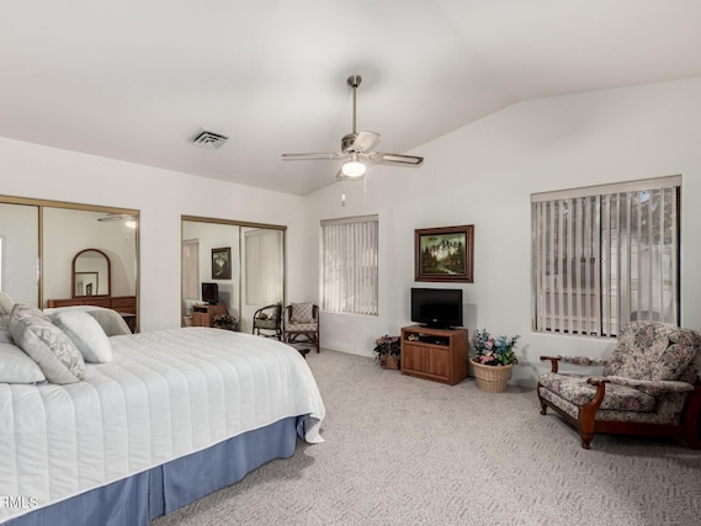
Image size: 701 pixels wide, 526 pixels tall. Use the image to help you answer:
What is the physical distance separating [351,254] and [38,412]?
4.59m

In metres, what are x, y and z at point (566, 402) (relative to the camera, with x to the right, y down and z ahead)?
(1.69, 1.10, 3.01)

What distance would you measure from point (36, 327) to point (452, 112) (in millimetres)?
4179

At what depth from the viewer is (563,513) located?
2.08 meters

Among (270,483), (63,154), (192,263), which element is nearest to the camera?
(270,483)

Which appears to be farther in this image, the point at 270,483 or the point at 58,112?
the point at 58,112

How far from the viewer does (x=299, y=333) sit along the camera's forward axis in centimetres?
589

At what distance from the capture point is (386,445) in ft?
9.34

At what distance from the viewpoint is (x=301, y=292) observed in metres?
6.49

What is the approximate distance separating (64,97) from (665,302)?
5536 millimetres

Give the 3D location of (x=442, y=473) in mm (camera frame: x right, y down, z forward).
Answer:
(597, 1365, 2466)

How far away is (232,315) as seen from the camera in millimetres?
5564

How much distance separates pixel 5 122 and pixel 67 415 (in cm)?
303

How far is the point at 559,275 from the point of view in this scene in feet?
13.5

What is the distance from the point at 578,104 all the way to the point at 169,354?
4.39 meters

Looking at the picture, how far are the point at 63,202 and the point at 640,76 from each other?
18.5 ft

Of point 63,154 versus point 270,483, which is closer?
point 270,483

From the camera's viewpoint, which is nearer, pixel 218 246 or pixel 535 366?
pixel 535 366

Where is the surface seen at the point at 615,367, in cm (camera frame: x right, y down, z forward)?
(226, 90, 328)

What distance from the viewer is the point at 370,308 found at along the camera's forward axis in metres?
5.71

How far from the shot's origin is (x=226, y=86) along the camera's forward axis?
3.27 meters

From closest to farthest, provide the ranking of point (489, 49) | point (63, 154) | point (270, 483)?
point (270, 483), point (489, 49), point (63, 154)

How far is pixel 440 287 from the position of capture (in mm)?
4948
